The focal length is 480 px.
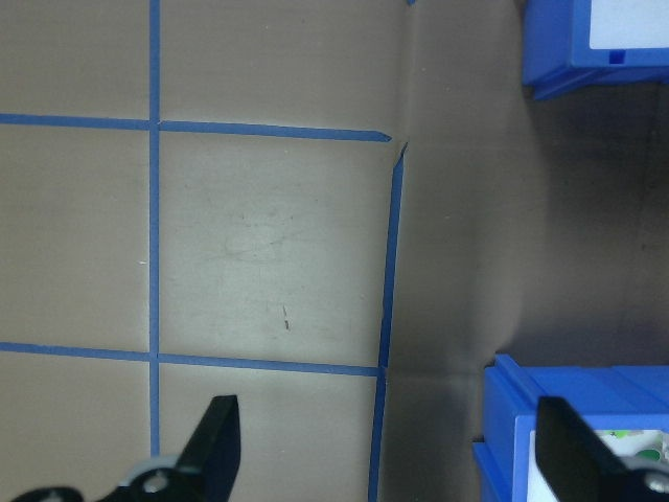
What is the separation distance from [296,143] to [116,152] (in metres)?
0.179

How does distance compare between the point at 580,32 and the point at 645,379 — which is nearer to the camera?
the point at 580,32

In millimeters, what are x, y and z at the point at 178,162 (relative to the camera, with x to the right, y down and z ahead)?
(-158, -88, 477)

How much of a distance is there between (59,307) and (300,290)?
0.254 metres

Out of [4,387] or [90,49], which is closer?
[90,49]

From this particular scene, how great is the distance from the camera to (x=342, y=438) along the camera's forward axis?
1.681 ft

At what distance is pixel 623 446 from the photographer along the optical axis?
0.467m

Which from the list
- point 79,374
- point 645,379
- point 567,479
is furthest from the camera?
point 79,374

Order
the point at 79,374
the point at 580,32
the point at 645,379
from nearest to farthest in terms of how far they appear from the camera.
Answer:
1. the point at 580,32
2. the point at 645,379
3. the point at 79,374

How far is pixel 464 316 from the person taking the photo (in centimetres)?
48.7

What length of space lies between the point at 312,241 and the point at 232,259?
83mm

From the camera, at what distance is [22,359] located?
51.5 centimetres

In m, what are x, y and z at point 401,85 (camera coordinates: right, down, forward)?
(0.059, -0.157, 0.457)

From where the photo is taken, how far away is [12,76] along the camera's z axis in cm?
47.1

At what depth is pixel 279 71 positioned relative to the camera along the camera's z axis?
460 mm

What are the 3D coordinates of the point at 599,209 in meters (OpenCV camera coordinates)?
(0.251, -0.040, 0.466)

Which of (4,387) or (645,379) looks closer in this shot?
(645,379)

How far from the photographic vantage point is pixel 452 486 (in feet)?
1.690

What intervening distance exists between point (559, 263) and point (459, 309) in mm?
107

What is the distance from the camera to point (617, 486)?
0.102 m

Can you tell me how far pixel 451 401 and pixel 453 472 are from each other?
80 millimetres

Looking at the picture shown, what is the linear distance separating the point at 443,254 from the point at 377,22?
228mm

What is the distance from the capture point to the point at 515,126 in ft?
1.503
